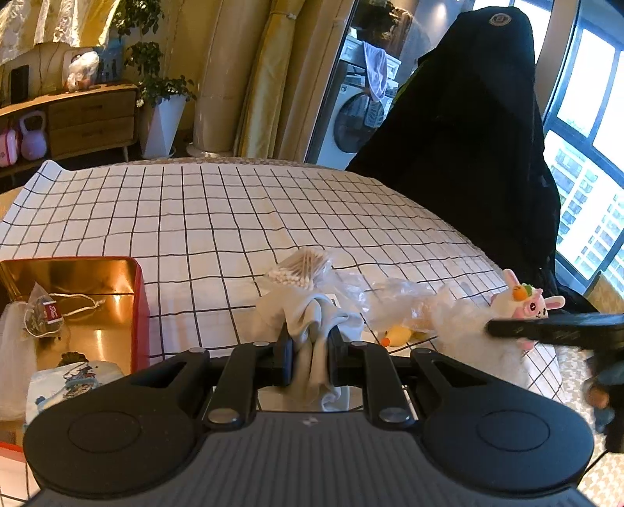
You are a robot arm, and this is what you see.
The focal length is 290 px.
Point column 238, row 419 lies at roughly 57 mm from the camera.
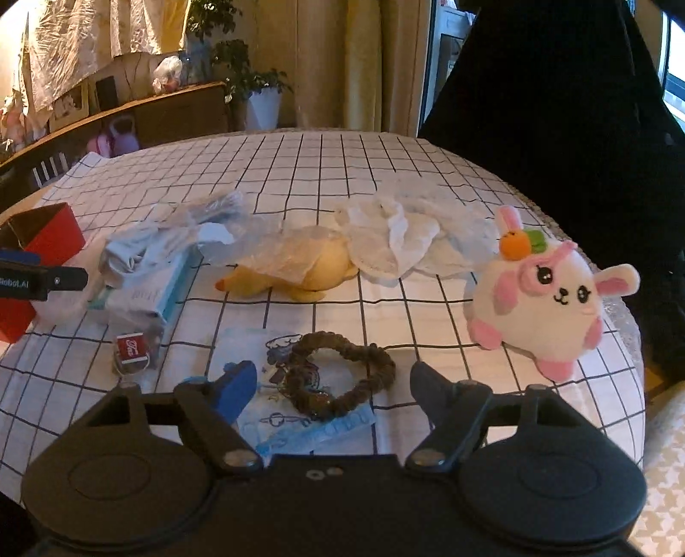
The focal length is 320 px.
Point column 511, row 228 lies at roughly 203 mm from the camera.
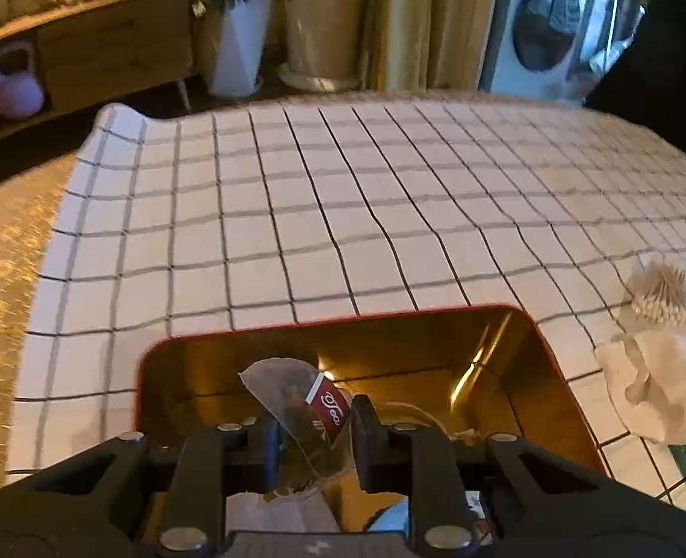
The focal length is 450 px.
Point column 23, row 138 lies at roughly 1289 mm from the camera.
